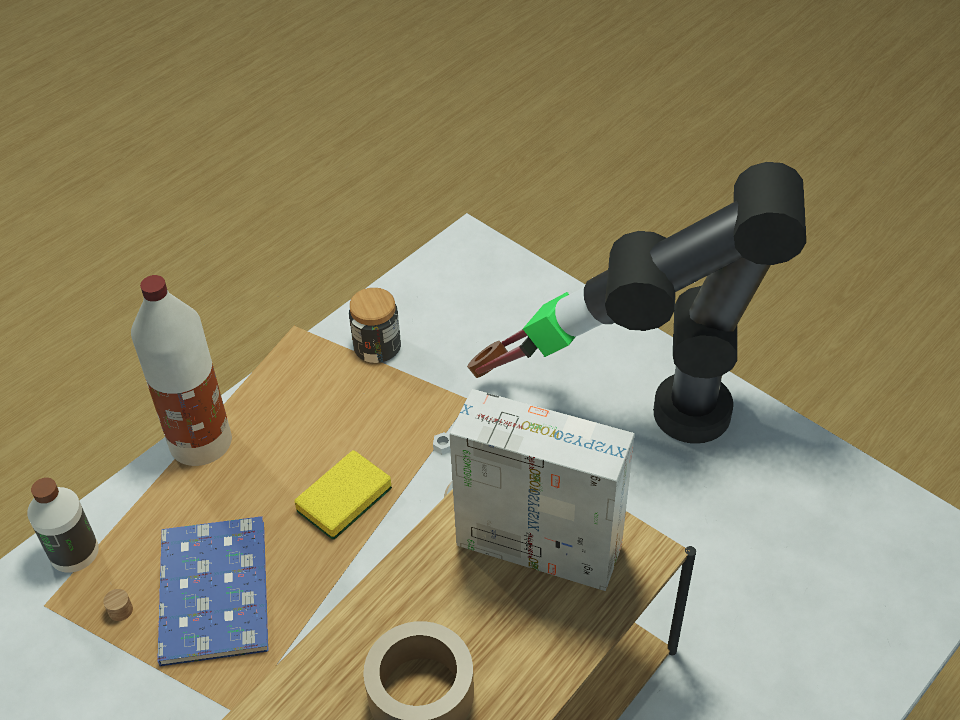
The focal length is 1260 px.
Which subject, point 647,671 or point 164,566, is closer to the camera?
point 647,671

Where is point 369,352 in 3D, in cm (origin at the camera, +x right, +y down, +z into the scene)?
(-16.1, -1.1, 183.4)

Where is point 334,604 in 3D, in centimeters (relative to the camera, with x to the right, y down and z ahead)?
(-18.4, 30.9, 158.9)

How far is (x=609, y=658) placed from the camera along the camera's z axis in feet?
4.99

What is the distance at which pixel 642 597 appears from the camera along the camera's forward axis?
1333 mm

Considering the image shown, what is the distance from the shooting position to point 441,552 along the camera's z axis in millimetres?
1376

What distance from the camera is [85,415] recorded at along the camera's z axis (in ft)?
9.91

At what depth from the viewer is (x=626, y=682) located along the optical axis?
4.922 feet

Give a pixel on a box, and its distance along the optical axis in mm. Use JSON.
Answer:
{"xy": [540, 487], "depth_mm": 1243}

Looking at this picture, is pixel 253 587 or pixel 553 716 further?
pixel 253 587

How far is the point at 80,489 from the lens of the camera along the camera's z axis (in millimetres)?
2874

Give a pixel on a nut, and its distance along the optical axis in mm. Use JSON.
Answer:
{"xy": [440, 439], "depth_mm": 1750}

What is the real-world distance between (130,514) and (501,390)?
54.2 centimetres

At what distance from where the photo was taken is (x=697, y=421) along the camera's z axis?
1.73 meters

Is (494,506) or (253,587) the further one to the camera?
(253,587)

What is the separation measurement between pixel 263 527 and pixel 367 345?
0.31 m

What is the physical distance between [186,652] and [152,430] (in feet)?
5.00

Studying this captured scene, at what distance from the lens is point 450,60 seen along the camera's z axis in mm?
3948

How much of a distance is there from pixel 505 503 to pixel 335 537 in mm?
432
